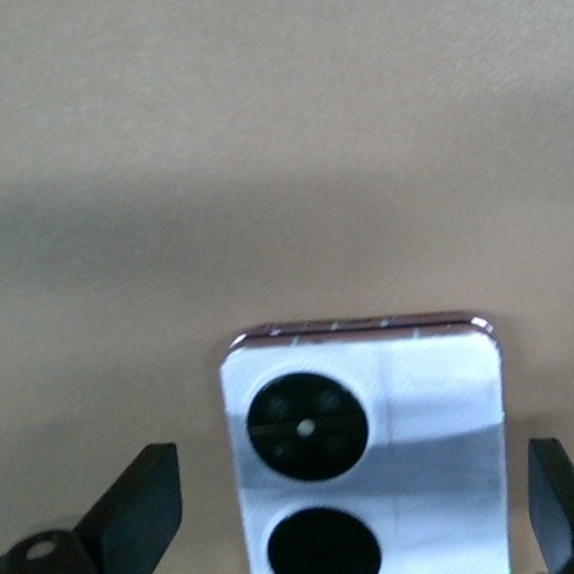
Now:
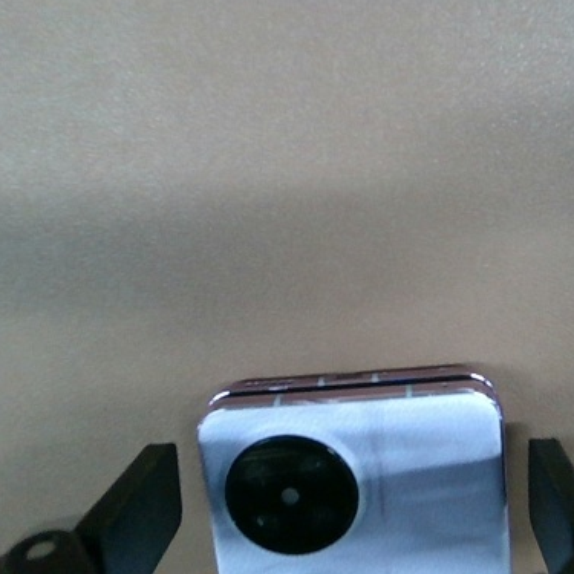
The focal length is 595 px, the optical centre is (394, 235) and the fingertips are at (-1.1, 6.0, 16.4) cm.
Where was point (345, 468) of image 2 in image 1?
[357, 402]
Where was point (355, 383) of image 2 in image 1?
[366, 327]
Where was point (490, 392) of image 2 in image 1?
[491, 334]
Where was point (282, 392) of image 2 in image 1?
[299, 334]
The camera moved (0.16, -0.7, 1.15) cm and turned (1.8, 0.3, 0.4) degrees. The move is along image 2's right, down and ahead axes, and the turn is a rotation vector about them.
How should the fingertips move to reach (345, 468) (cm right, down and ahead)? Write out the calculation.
Match in image 1: (357, 402)
Lens distortion: small
Without the rotation = (357, 402) rotated by (-1.8, -0.3, -0.4) degrees = (355, 423)
Disparity in y = 423 - 468 = -45 px
Pixels from centre = 423 - 235 = 188 px
Depth = (focal length × move down - pixels from centre × move ahead) / disparity = (595 × (-0.7) - 188 × 1.15) / (-45) = (-416.5 - 216.2) / (-45) = -632.7 / (-45) = 14.1 cm
Right of the camera = (x - centre x) × depth / focal length = (345 - 394) × 14.1 / 595 = -1.2 cm
Down from the camera = (y - centre y) × depth / focal length = (468 - 235) × 14.1 / 595 = 5.5 cm
From the fingertips = (right, down, depth) - fingertips = (-1.2, 5.5, 14.1) - (-1.1, 6.0, 16.4) = (-0.1, -0.5, -2.3) cm
Is that point where the fingertips would close? yes
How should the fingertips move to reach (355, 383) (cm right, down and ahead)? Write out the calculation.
Match in image 1: (366, 327)
Lens distortion: small
Without the rotation = (366, 327) rotated by (-1.8, -0.3, -0.4) degrees = (363, 346)
Disparity in y = 346 - 383 = -37 px
Pixels from centre = 346 - 235 = 111 px
Depth = (focal length × move down - pixels from centre × move ahead) / disparity = (595 × (-0.7) - 111 × 1.15) / (-37) = (-416.5 - 127.65) / (-37) = -544.15 / (-37) = 14.7 cm
Right of the camera = (x - centre x) × depth / focal length = (355 - 394) × 14.7 / 595 = -1.0 cm
Down from the camera = (y - centre y) × depth / focal length = (383 - 235) × 14.7 / 595 = 3.7 cm
From the fingertips = (right, down, depth) - fingertips = (-1.0, 3.7, 14.7) - (-1.1, 6.0, 16.4) = (0.1, -2.3, -1.7) cm
Is that point where the fingertips would close? no
